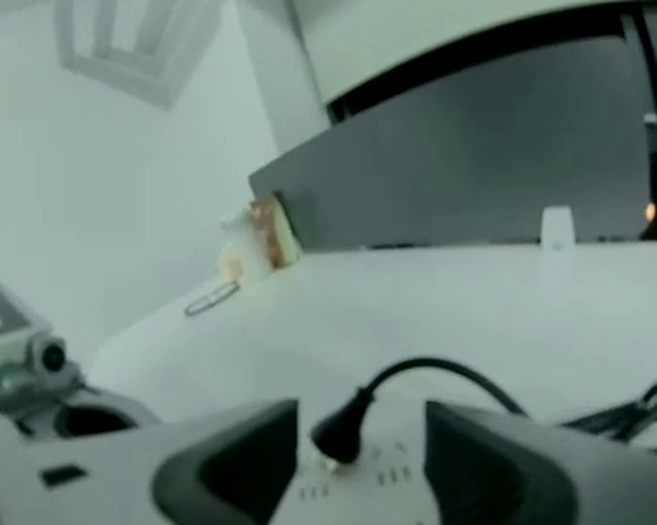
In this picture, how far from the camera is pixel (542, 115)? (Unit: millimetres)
Pixel (542, 115) sits about 221 millimetres away.

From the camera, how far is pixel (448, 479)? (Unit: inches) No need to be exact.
The camera is 3 inches from pixel (448, 479).

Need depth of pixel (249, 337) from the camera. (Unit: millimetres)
That's 357 millimetres.

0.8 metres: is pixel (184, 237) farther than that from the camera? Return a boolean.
true

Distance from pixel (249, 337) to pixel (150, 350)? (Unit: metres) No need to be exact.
Around 0.27 metres, point to point.

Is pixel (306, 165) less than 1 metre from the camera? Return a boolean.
true

